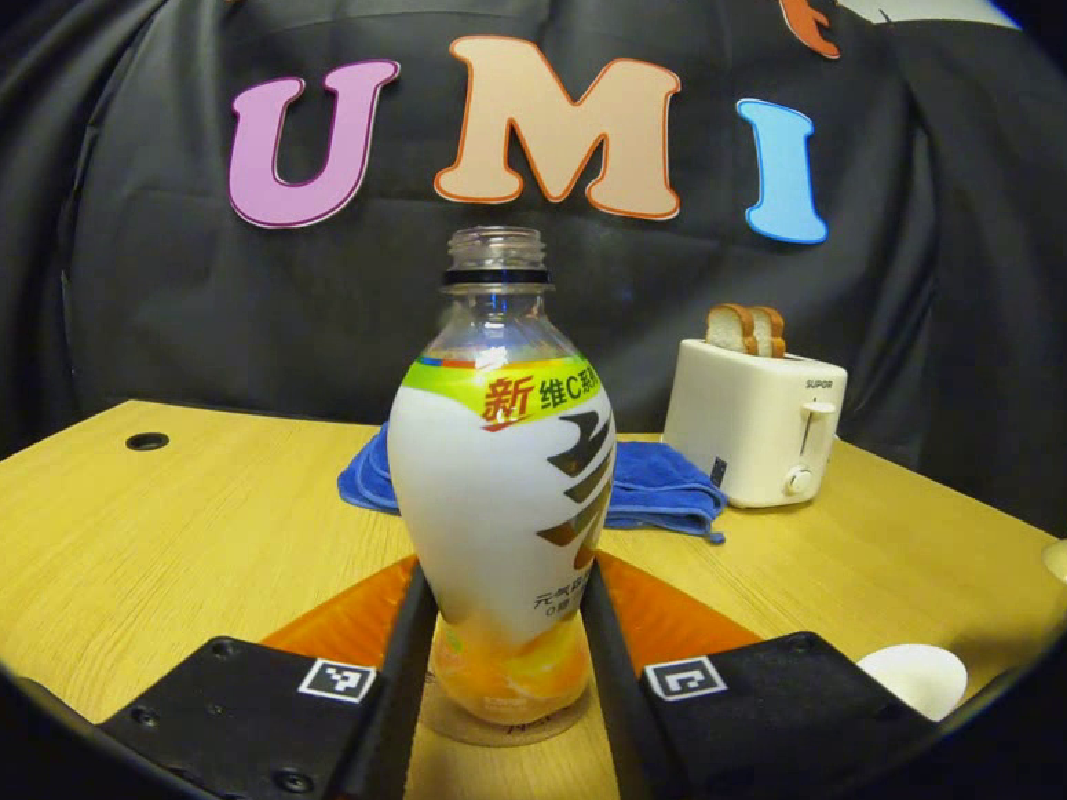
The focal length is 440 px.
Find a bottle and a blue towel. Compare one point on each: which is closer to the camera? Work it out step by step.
Bottle: at (503, 426), depth ≈ 8.8 cm
Blue towel: at (668, 497), depth ≈ 34.1 cm
Compare the depths: 8.8 < 34.1
Answer: bottle
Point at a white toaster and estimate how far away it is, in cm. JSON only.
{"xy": [753, 412], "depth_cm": 33.8}
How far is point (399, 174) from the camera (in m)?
0.533
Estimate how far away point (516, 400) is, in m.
0.090
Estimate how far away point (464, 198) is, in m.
0.542
